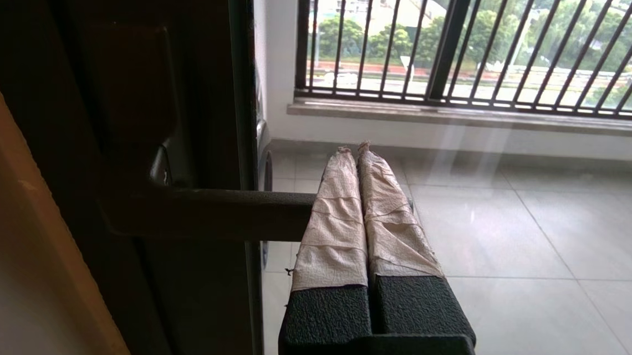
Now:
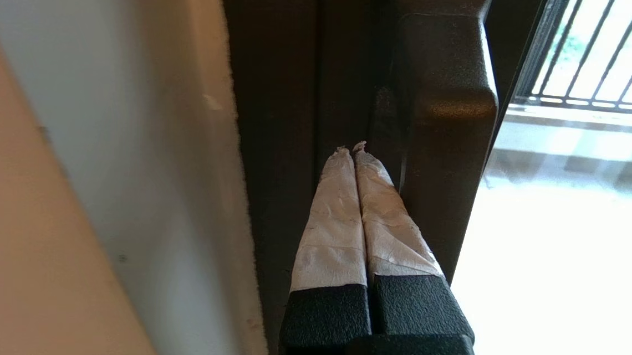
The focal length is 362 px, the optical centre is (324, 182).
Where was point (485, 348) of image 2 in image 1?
hidden
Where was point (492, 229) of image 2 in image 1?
[446, 238]
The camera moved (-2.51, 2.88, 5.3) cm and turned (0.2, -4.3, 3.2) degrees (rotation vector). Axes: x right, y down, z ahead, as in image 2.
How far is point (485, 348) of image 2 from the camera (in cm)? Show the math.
Same point in image 1: hidden, so can't triangulate
Depth ~ 108.3 cm
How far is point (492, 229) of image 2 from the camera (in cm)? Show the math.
Same point in image 1: (446, 238)
Lens distortion: small
Corrected for the turn = (446, 238) rotated by (-0.2, 4.3, -3.2) degrees = (480, 233)
Parallax in x = 480 - 492 = -12 px
Pixels from centre = 480 - 324 = 156 px
Depth = (focal length * move right - pixels from centre * move ahead) / parallax = (362 * (-2.51) - 156 * 5.3) / (-12) = (-908.62 - 826.8) / (-12) = -1735.42 / (-12) = 144.6 cm
